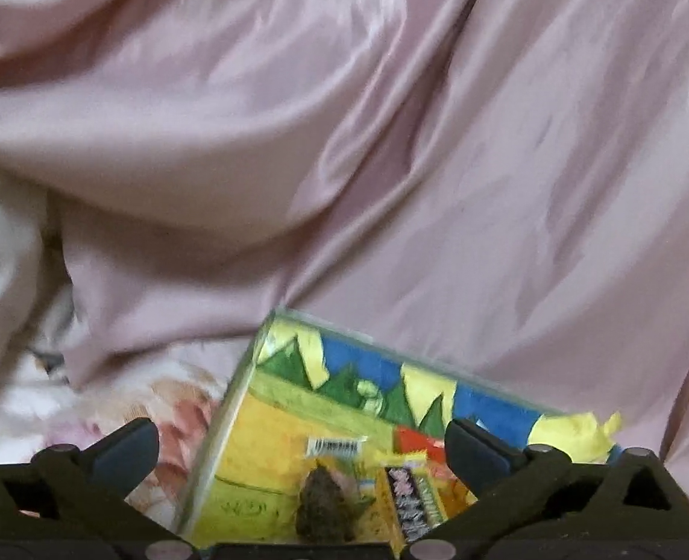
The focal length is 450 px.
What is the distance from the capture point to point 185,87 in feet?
0.99

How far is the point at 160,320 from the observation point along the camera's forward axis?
12.09 inches

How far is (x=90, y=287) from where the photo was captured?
26.0 cm

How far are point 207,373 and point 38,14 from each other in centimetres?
30.1

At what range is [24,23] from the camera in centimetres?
22.7

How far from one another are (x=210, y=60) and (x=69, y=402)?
0.28 meters

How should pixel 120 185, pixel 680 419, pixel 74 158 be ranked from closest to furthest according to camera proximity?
pixel 74 158 < pixel 120 185 < pixel 680 419

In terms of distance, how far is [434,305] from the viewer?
46.8 centimetres

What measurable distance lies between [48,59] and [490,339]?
1.665 feet

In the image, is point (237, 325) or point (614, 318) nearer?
point (237, 325)

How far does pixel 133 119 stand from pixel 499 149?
0.37 m

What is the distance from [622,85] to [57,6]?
538mm

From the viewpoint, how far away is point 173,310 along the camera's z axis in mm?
319

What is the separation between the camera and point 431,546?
5.8 cm

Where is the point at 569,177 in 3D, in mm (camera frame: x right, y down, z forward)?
(242, -112, 432)

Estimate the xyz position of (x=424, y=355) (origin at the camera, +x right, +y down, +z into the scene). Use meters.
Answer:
(0.087, 0.080, 0.474)

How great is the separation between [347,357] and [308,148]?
0.17 metres

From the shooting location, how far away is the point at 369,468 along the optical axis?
0.803 feet

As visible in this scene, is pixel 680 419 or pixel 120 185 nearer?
pixel 120 185

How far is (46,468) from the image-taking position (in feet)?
0.24

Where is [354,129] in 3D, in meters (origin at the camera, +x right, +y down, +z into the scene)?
(0.009, -0.112, 0.322)

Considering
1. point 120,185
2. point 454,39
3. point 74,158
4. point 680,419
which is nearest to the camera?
point 74,158

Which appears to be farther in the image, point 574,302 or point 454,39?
point 574,302
